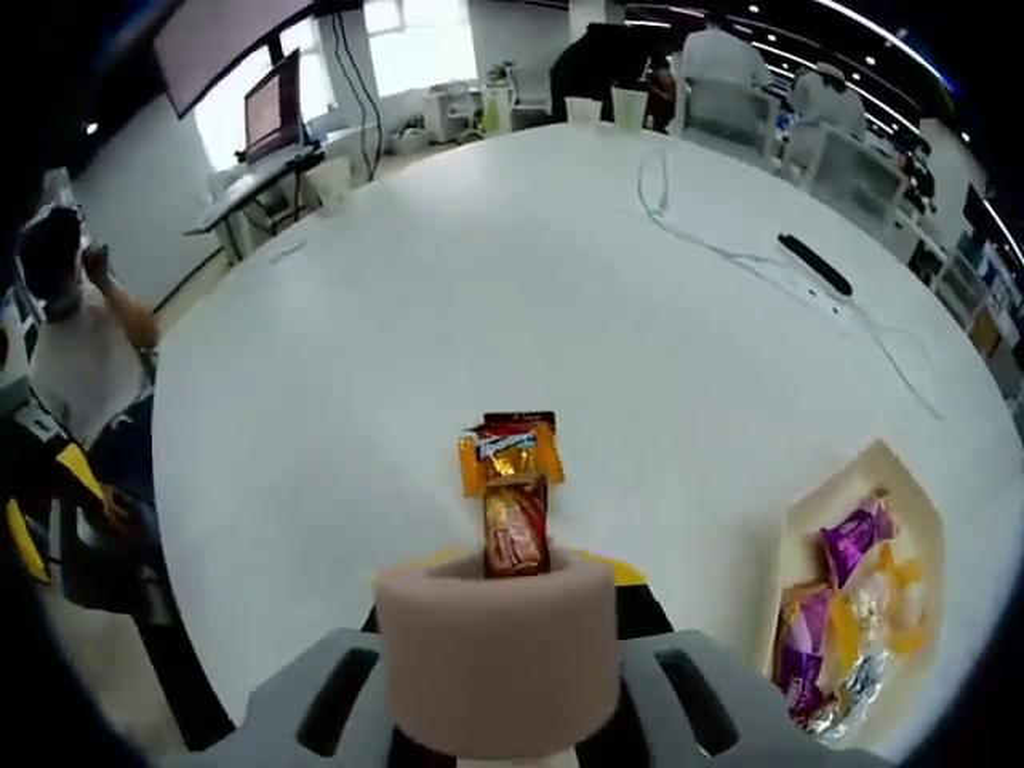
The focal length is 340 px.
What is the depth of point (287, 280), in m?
0.314
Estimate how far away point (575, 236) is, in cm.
29.8
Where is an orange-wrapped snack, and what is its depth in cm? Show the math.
Pixel: (514, 444)
Opposite edges: (460, 458), (554, 443)
Size in the image = √((554 − 460)² + (458 − 443)²) = 95 px
Physical size ≈ 4.0 cm
Depth = focal length × physical size ÷ size in the image = 340 × 4.0 ÷ 95 = 14.3 cm
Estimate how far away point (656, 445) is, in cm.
17.1
